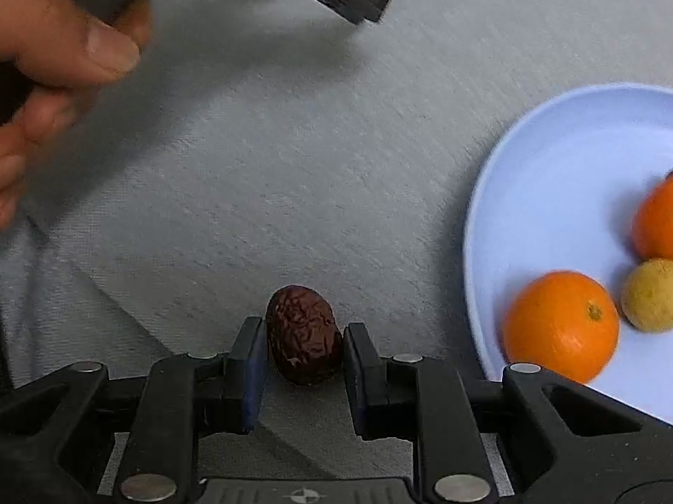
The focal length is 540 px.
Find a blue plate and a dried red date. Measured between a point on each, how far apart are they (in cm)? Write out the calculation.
Blue plate: pixel (540, 159), depth ≈ 19.8 cm
Dried red date: pixel (303, 335), depth ≈ 13.3 cm
Offset in the image plane ≈ 10.7 cm
Depth offset = 19.8 − 13.3 = 6.5 cm
Distance = √(offset in the image plane² + depth offset²) = √(10.7² + 6.5²) = 12.5 cm
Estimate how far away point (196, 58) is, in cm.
26.5
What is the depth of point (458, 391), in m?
0.084
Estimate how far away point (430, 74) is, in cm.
24.7
